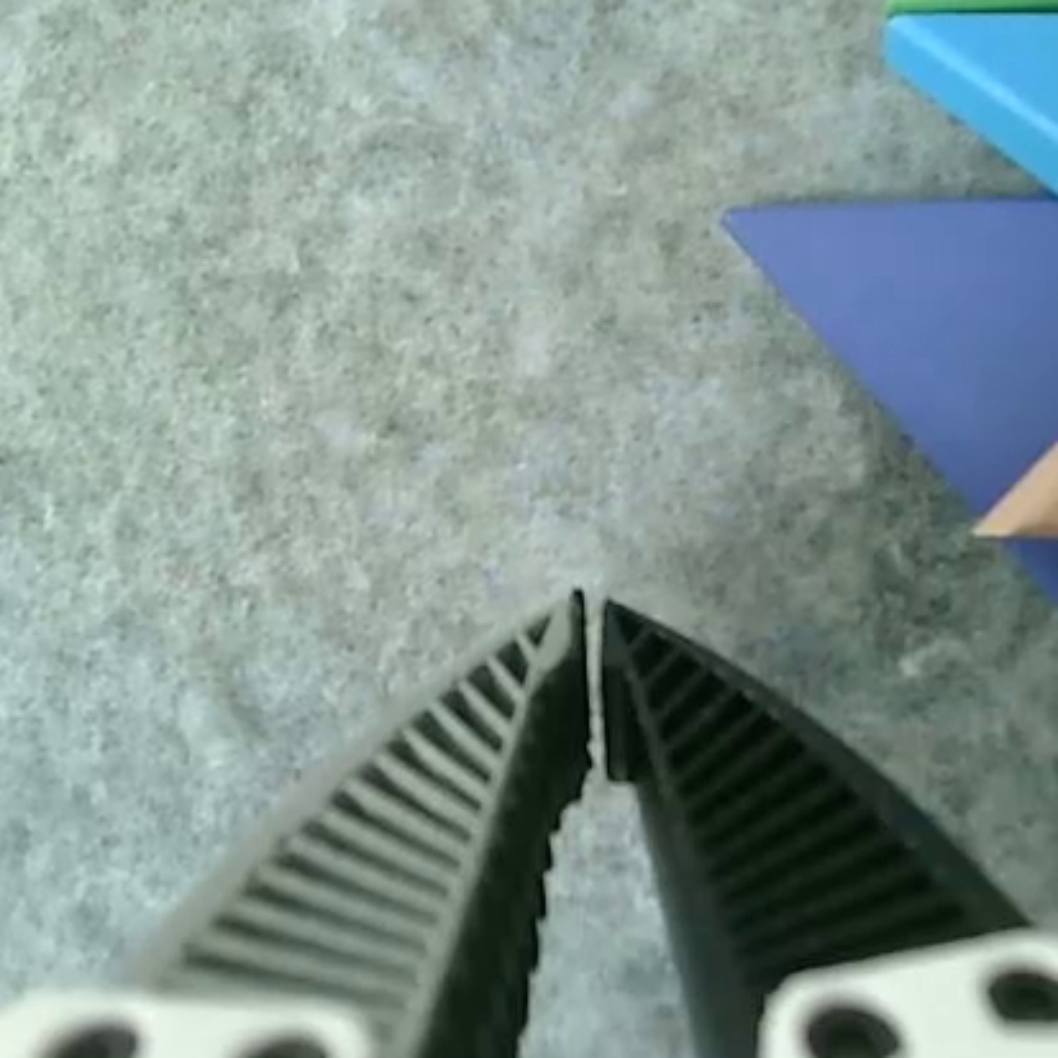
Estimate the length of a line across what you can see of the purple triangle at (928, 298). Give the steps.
Actual size ≈ 2.7 cm
Edge pixels: (850, 368), (1042, 198)
Size in pixels = √((1042 − 850)² + (368 − 198)²) = 256 px
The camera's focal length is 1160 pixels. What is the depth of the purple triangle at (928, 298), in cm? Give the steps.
Distance from the camera = focal length × actual size ÷ size in pixels = 1160 × 2.7 ÷ 256 = 12.2 cm
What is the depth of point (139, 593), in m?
0.156
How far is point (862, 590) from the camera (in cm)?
13.2
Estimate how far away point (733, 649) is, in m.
0.135
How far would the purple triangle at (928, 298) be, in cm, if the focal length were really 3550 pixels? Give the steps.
Distance from the camera = focal length × actual size ÷ size in pixels = 3550 × 2.7 ÷ 256 = 37.4 cm
